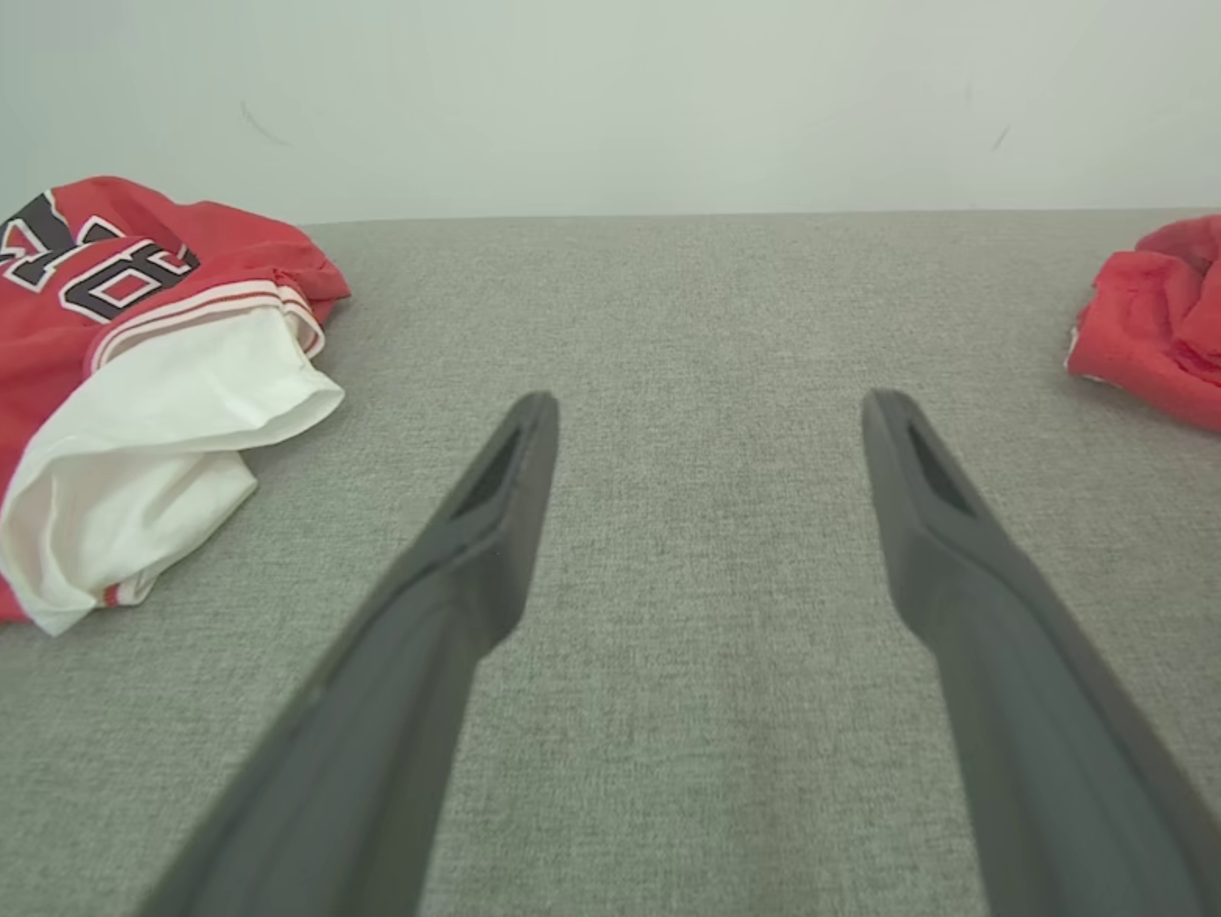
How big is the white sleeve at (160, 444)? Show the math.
Actual span ~ 12.2 cm
Endpoints: (14, 594), (288, 313)
Span in pixels = sqrt((288 - 14)**2 + (594 - 313)**2) = 392 px
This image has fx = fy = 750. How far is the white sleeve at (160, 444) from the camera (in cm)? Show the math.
Distance = focal length * actual span / span in pixels = 750 * 12.2 / 392 = 23.3 cm
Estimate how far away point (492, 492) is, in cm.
9.1
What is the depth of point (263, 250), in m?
0.313
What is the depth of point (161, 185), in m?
0.596
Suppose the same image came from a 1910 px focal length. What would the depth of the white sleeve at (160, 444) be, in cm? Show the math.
Distance = focal length * actual span / span in pixels = 1910 * 12.2 / 392 = 59.4 cm
